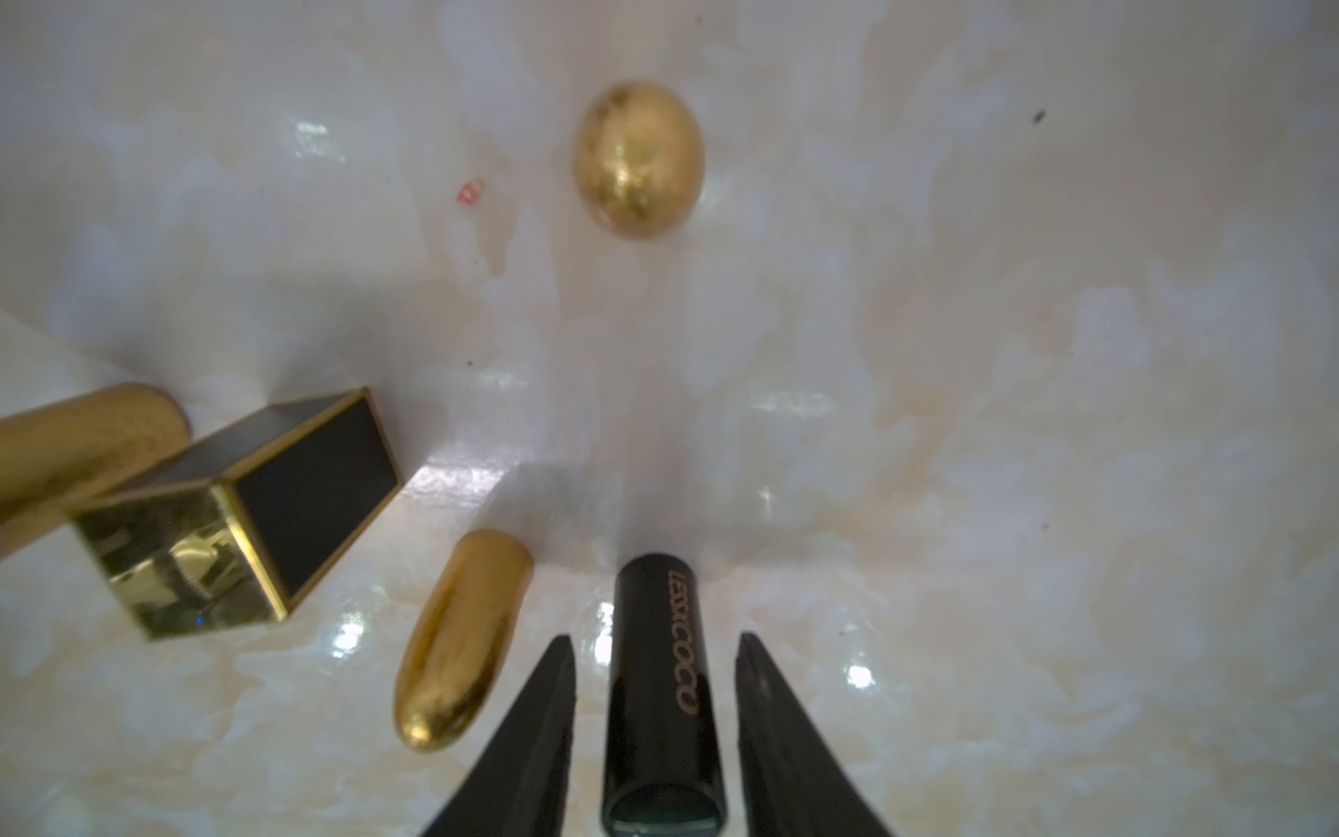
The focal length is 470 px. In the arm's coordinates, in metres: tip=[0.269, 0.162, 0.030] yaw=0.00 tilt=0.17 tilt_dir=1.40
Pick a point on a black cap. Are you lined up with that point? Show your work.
Black cap: at (658, 674)
Spot straight below the gripper: (657, 668)
Offset right in the picture ~ -0.001 m
Offset up in the picture ~ 0.009 m
Picture right, in the arm's axes = (cos(yaw), sin(yaw)) = (cos(0.00), sin(0.00)) = (1.000, 0.000)
Picture up, in the arm's axes = (-sin(yaw), cos(yaw)) = (0.000, 1.000)
Move = offset right * picture right + offset up * picture up = -0.001 * (1.000, 0.000) + 0.009 * (0.000, 1.000) = (-0.001, 0.009) m
New position = tip + move = (0.269, 0.162) + (-0.001, 0.009) = (0.268, 0.171) m
Distance to move = sqrt((-0.001)**2 + 0.009**2) = 0.009 m
Lined up (within 0.02 m)? 0.009 < 0.02, so yes
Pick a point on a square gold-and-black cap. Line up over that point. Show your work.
Square gold-and-black cap: at (240, 507)
Spot straight below the gripper: (657, 668)
Offset right in the picture ~ -0.060 m
Offset up in the picture ~ 0.044 m
Picture right, in the arm's axes = (cos(yaw), sin(yaw)) = (cos(0.00), sin(0.00)) = (1.000, 0.000)
Picture up, in the arm's axes = (-sin(yaw), cos(yaw)) = (0.000, 1.000)
Move = offset right * picture right + offset up * picture up = -0.060 * (1.000, 0.000) + 0.044 * (0.000, 1.000) = (-0.060, 0.044) m
New position = tip + move = (0.269, 0.162) + (-0.060, 0.044) = (0.209, 0.206) m
Distance to move = sqrt((-0.060)**2 + 0.044**2) = 0.074 m
Lined up before moving (within 0.02 m)? 0.074 >= 0.02, so no
